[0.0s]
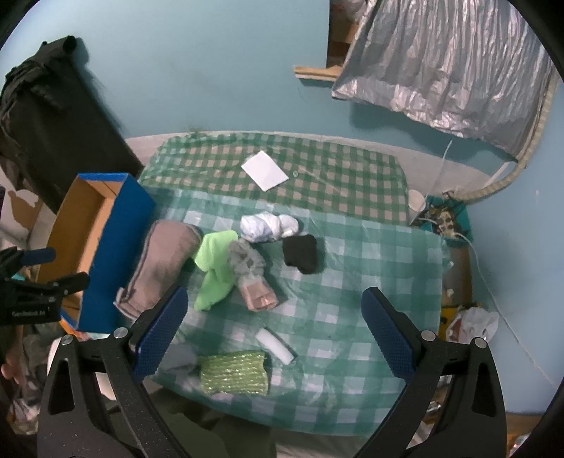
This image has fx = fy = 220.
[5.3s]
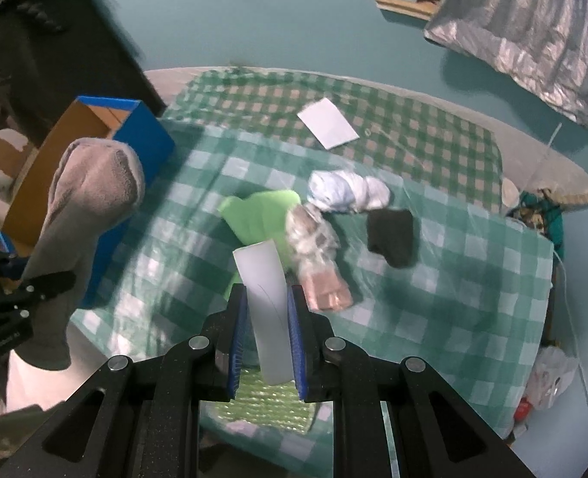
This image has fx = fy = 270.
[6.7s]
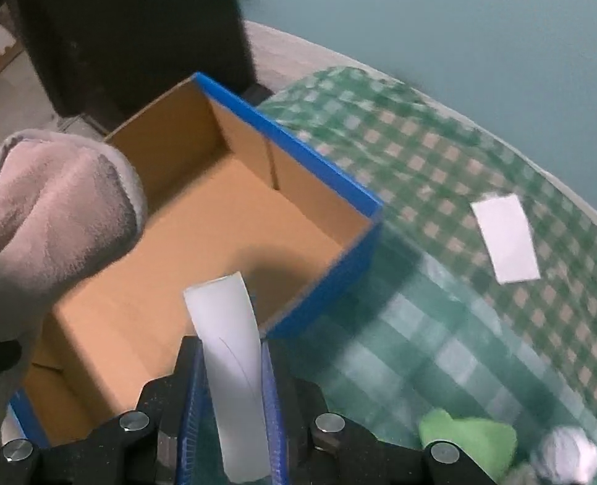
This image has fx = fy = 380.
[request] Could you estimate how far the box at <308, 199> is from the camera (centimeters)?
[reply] I'd say 34.1 centimeters.
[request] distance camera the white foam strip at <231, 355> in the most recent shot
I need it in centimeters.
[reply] I'd say 12.0 centimeters.
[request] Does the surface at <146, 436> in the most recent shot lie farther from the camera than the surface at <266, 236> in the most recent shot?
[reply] No.
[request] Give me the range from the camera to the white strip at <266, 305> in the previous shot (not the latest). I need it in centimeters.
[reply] The white strip at <266, 305> in the previous shot (not the latest) sits about 11.8 centimeters away.
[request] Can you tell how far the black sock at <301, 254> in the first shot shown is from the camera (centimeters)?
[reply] It's about 31.7 centimeters away.
